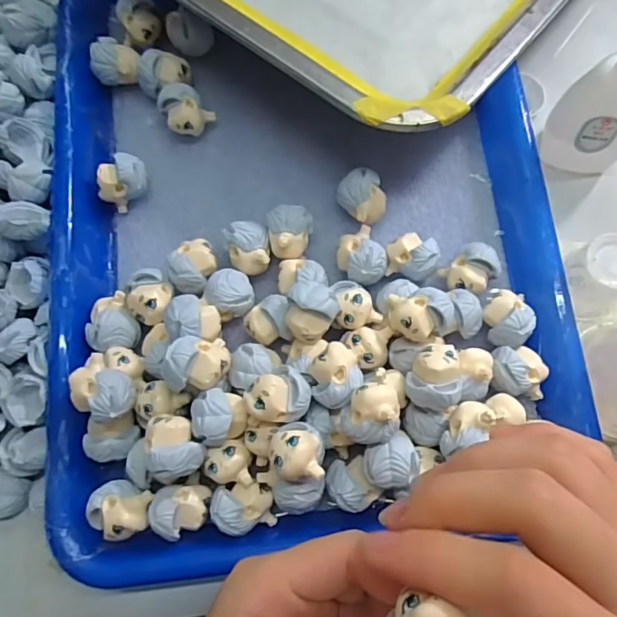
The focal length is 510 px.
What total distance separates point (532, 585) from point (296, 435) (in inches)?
4.26

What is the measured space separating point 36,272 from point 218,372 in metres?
0.114

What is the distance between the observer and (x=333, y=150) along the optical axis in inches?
11.23

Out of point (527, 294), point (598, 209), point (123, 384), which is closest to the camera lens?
point (123, 384)

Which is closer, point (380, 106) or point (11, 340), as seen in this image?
point (380, 106)

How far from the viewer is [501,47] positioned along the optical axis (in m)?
0.240

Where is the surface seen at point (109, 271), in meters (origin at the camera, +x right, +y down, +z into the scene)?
(-0.107, -0.020, 0.281)

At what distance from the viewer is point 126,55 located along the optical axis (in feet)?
0.952

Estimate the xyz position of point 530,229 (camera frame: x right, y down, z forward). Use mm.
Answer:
(112, -40, 249)

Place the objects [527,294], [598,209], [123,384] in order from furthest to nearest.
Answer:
[598,209] → [527,294] → [123,384]

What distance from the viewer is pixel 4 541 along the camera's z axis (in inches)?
10.06

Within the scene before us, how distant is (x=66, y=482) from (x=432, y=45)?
0.277 m

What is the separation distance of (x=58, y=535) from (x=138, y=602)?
0.057 meters

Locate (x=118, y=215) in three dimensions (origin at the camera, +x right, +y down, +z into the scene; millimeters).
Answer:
(-104, -51, 286)

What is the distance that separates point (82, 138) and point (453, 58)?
203 mm

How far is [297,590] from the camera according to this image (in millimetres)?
160

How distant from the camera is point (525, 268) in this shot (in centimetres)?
25.1

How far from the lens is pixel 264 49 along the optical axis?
24.0 centimetres

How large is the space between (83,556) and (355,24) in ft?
0.930

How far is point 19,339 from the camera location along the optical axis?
0.830ft

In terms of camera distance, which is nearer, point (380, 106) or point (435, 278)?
point (380, 106)

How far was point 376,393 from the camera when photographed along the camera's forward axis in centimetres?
20.3

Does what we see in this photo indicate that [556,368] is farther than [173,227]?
No
